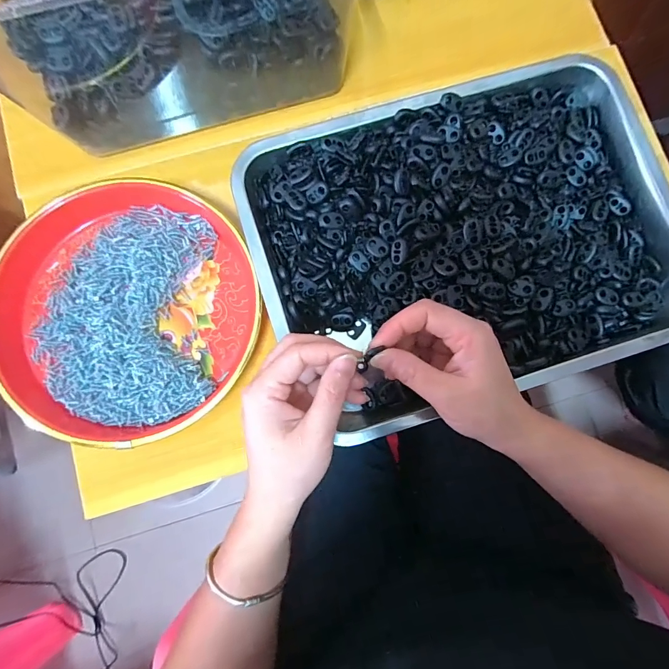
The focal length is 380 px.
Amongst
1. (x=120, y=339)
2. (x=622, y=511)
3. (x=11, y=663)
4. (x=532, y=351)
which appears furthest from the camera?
(x=11, y=663)

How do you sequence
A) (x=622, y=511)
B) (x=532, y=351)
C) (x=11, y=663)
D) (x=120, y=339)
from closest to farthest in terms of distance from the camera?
(x=622, y=511) → (x=532, y=351) → (x=120, y=339) → (x=11, y=663)

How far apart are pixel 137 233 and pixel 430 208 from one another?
0.262 m

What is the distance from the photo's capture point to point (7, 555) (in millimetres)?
786

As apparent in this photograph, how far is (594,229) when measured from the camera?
0.336m

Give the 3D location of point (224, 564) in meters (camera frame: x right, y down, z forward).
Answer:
(-0.070, 0.147, 0.240)

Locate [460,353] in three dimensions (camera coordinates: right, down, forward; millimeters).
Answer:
(80, 12, 236)

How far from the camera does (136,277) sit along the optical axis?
349 mm

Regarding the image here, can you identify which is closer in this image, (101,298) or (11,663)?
(101,298)

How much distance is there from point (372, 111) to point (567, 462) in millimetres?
326

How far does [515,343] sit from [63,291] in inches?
15.36

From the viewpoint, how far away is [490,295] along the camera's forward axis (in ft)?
0.972

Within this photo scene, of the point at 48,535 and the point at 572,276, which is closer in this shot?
the point at 572,276

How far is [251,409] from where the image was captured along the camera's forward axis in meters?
0.234

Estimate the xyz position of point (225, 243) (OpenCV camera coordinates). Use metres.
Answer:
(-0.099, -0.082, 0.363)

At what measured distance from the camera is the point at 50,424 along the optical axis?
313 mm

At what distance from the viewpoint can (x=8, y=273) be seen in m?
0.348

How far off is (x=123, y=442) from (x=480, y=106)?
0.415m

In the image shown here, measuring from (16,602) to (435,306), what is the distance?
1.061 meters

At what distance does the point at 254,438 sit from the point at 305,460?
0.112ft

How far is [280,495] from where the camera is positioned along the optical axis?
22.9cm

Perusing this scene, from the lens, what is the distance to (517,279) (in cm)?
30.0

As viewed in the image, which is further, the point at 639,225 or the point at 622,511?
the point at 639,225
